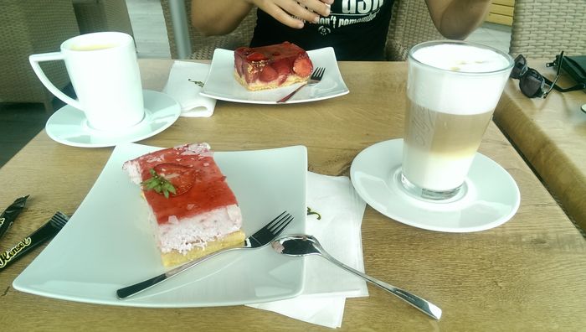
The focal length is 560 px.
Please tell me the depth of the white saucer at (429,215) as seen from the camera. 45.7 cm
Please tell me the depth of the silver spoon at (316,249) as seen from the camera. 42.3 cm
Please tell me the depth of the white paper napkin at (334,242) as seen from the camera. 44.5 cm
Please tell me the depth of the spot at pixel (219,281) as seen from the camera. 39.4 cm
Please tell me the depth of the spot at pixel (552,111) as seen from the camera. 62.5 cm
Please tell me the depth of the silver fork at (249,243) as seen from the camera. 42.5 cm
